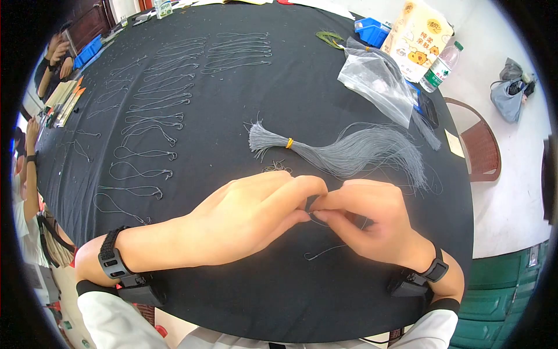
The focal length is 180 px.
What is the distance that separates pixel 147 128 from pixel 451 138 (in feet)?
2.230

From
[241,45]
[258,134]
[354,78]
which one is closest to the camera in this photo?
[258,134]

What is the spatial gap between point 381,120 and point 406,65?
25.8 cm

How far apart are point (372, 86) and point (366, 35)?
309 millimetres

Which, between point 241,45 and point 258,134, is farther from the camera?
point 241,45

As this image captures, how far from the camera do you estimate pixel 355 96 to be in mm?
289

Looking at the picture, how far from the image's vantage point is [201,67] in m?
0.257

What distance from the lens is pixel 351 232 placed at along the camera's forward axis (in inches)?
5.62

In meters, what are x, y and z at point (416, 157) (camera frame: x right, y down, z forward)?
(0.246, -0.043, 0.265)

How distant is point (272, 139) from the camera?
0.223 meters

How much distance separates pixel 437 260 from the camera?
5.54 inches

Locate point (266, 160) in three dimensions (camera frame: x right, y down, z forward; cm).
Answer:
(-2.2, -2.5, 22.1)

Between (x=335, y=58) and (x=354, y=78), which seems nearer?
(x=354, y=78)

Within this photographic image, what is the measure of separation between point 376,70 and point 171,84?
1.235 ft

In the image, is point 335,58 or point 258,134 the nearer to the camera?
point 258,134

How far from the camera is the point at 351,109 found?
0.907 feet

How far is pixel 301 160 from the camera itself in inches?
9.11

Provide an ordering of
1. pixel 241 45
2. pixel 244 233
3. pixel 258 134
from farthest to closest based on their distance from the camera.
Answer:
1. pixel 241 45
2. pixel 258 134
3. pixel 244 233

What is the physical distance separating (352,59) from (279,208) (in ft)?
0.997

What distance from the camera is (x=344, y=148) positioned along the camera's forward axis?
24.6cm

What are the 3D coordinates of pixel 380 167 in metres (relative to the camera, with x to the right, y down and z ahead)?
(0.152, -0.020, 0.252)

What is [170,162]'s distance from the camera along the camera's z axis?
19.7cm

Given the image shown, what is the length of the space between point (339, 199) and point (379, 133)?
7.71 inches
